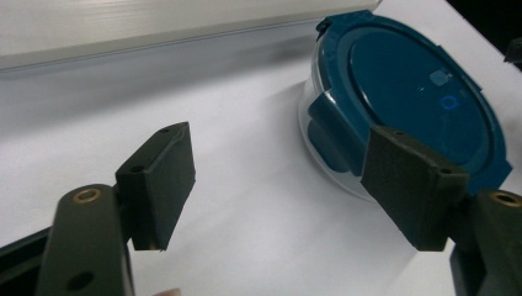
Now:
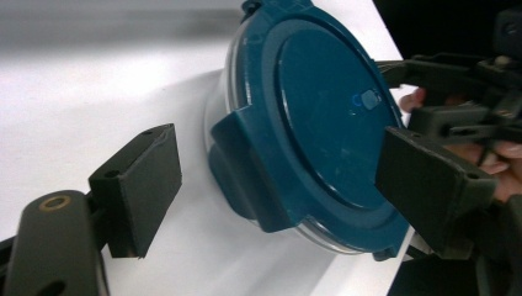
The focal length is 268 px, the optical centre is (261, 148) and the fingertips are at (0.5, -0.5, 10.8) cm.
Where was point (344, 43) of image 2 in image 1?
[406, 37]
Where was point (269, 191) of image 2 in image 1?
[356, 146]
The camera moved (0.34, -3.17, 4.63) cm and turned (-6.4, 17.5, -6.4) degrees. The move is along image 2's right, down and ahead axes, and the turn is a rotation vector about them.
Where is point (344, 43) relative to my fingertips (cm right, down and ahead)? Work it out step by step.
Same point in image 1: (406, 37)
Lens distortion: small
Corrected for the turn = (406, 37) rotated by (6.4, -17.5, 6.4) degrees = (329, 27)
Shift in y = 27 - 43 = -16 px
Pixels from centre = 27 - 148 = -121 px
Depth = (focal length * move down - pixels from centre * move ahead) / shift = (268 * (-3.17) - (-121) * 4.63) / (-16) = (-849.56 - (-560.23)) / (-16) = -289.33 / (-16) = 18.1 cm
Right of the camera = (x - centre x) * depth / focal length = (344 - 261) * 18.1 / 268 = 5.6 cm
Down from the camera = (y - centre y) * depth / focal length = (43 - 148) * 18.1 / 268 = -7.1 cm
From the fingertips = (right, down, depth) - fingertips = (5.6, -7.1, 18.1) - (0.5, -0.5, 10.8) = (5.1, -6.6, 7.3) cm
If I closed now, would that point be between the fingertips? no
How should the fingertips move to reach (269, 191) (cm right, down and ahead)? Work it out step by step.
Same point in image 1: (356, 146)
Lens distortion: small
Corrected for the turn = (356, 146) rotated by (6.4, -17.5, 6.4) degrees = (272, 122)
Shift in y = 122 - 191 = -69 px
Pixels from centre = 122 - 148 = -26 px
Depth = (focal length * move down - pixels from centre * move ahead) / shift = (268 * (-3.17) - (-26) * 4.63) / (-69) = (-849.56 - (-120.38)) / (-69) = -729.18 / (-69) = 10.6 cm
Right of the camera = (x - centre x) * depth / focal length = (269 - 261) * 10.6 / 268 = 0.3 cm
Down from the camera = (y - centre y) * depth / focal length = (191 - 148) * 10.6 / 268 = 1.7 cm
From the fingertips = (right, down, depth) - fingertips = (0.3, 1.7, 10.6) - (0.5, -0.5, 10.8) = (-0.2, 2.2, -0.2) cm
If I closed now, would that point be between the fingertips? no
